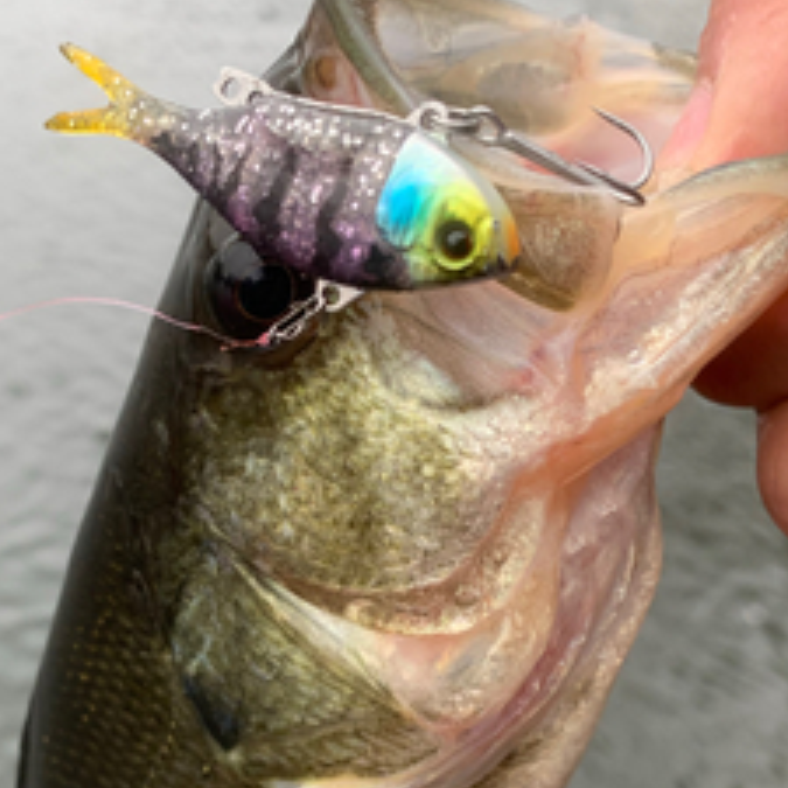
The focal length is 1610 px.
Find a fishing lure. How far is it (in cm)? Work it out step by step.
Position in the image: (316, 180)
Edge pixels: (64, 54), (516, 253)
Size in pixels = sqrt((516 - 64)**2 + (253 - 54)**2) = 494 px
Real size ~ 5.3 cm
Depth = focal length * real size / size in pixels = 1610 * 5.3 / 494 = 17.3 cm
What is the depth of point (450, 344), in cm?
20.8
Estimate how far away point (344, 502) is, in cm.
22.1
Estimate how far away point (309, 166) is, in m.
0.173
